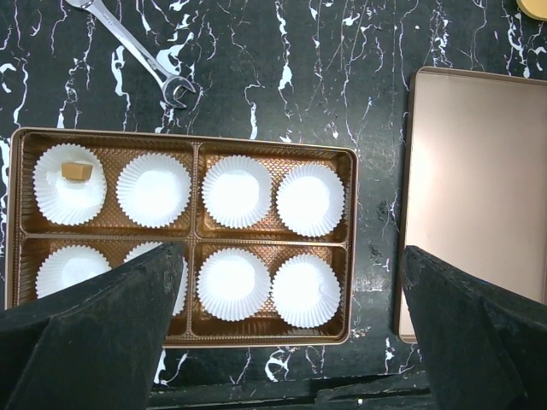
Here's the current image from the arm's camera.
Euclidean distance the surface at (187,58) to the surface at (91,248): 8.7 inches
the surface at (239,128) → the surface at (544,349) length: 14.8 inches
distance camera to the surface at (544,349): 2.4 inches
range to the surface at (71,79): 15.6 inches
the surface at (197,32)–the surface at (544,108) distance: 16.8 inches
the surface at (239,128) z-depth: 16.2 inches
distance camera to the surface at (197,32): 16.0 inches
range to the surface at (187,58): 15.9 inches
